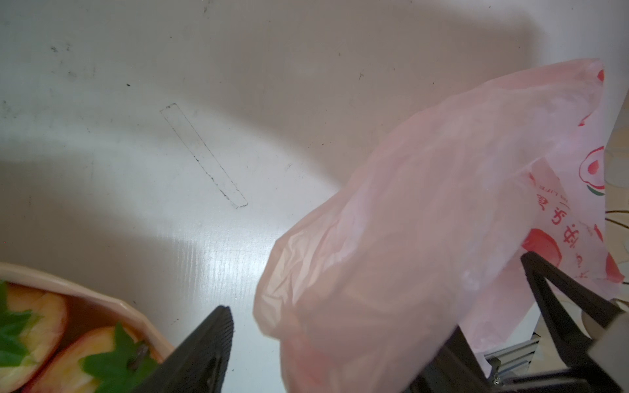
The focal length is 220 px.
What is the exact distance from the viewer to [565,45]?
1.109 ft

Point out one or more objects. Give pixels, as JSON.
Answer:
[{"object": "plastic bag", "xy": [426, 204]}]

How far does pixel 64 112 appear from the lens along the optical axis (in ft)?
0.45

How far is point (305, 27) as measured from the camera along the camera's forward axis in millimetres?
182

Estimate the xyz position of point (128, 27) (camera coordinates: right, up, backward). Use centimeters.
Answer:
(-11.8, 10.1, -14.0)

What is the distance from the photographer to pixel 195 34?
155 millimetres

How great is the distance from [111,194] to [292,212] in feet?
0.45

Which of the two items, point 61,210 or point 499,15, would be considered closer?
point 61,210

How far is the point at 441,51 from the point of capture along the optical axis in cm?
24.5

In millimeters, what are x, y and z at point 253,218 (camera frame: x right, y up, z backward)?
(-54, -20, -199)

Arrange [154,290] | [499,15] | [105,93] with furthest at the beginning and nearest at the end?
[499,15], [154,290], [105,93]

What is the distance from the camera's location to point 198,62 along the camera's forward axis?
158 mm

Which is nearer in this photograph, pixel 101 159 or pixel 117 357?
pixel 117 357

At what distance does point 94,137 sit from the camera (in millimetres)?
144

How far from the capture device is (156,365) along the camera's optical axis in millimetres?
134

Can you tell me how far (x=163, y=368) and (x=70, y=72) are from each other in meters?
0.17

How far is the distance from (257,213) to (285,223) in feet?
0.10

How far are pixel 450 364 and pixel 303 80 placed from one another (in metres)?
0.20
